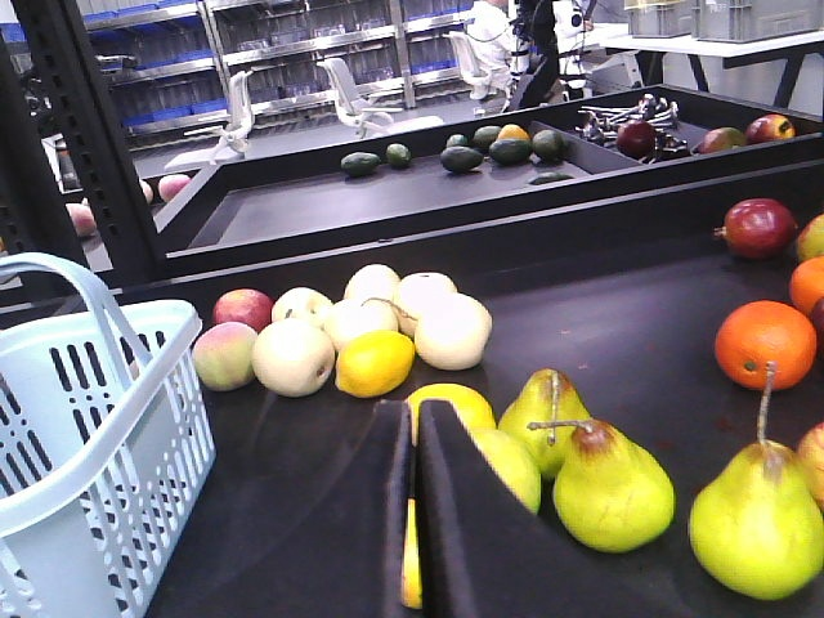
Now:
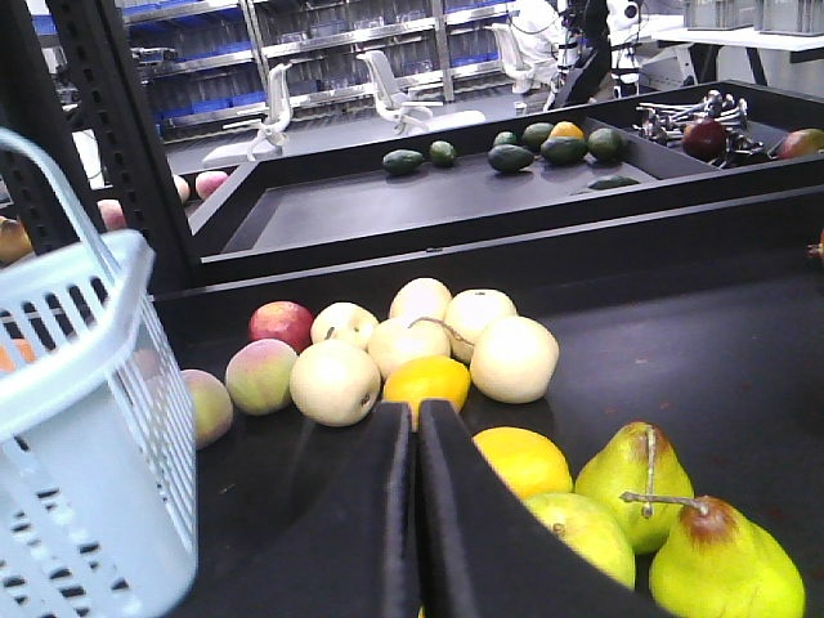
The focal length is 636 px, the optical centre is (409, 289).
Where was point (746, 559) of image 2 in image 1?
[623, 467]
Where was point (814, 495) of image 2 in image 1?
[698, 429]
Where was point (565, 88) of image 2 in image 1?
[518, 93]
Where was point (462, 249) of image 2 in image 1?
[411, 239]
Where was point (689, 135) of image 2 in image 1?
[622, 135]
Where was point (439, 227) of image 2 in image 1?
[391, 220]
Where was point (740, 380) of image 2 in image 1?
[648, 343]
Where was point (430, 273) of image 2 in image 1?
[381, 260]
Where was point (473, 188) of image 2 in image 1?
[425, 187]
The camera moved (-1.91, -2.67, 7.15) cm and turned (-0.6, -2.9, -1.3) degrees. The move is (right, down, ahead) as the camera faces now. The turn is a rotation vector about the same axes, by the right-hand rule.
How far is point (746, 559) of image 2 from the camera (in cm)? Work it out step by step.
Match in image 1: (623, 467)
Lens distortion: small
With the camera's turn undone = (623, 467) rotated by (0.6, 2.9, 1.3) degrees = (655, 468)
Parallax in x = 655 - 746 = -91 px
Pixels from centre = 655 - 409 = 246 px
Depth = (focal length · move right - pixels from centre · move ahead) / parallax = (636 · (-1.91) - 246 · 7.15) / (-91) = (-1214.76 - 1758.9) / (-91) = -2973.66 / (-91) = 32.7 cm
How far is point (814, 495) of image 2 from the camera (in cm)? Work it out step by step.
Match in image 1: (698, 429)
Lens distortion: small
With the camera's turn undone = (698, 429) rotated by (0.6, 2.9, 1.3) degrees = (734, 432)
Parallax in x = 734 - 814 = -80 px
Pixels from centre = 734 - 409 = 325 px
Depth = (focal length · move right - pixels from centre · move ahead) / parallax = (636 · (-1.91) - 325 · 7.15) / (-80) = (-1214.76 - 2323.75) / (-80) = -3538.51 / (-80) = 44.2 cm
